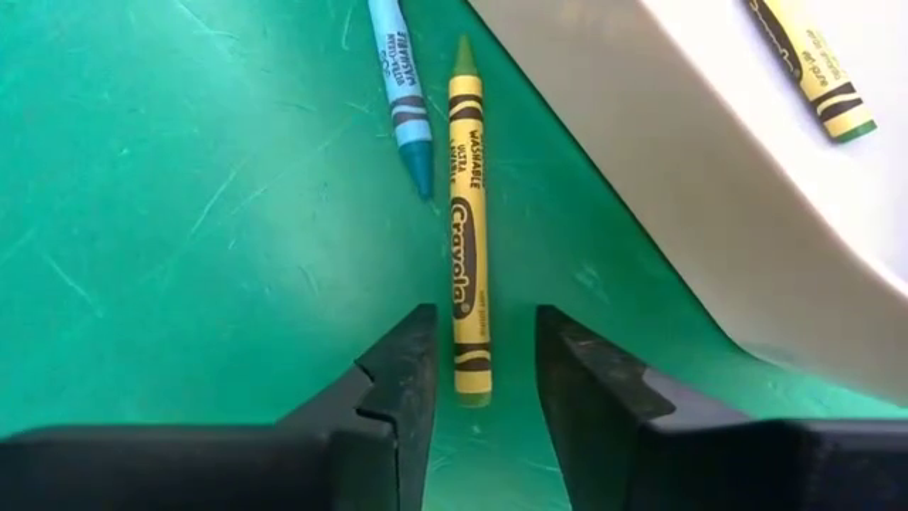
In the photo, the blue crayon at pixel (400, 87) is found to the left of the gripper.
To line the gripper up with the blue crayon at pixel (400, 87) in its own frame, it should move 0.023 meters left and 0.054 meters up.
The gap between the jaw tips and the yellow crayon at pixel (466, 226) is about 0.025 meters.
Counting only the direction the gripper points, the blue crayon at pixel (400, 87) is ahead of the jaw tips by 0.025 meters.
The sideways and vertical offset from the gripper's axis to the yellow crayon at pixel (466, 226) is 0.007 meters left and 0.023 meters up.
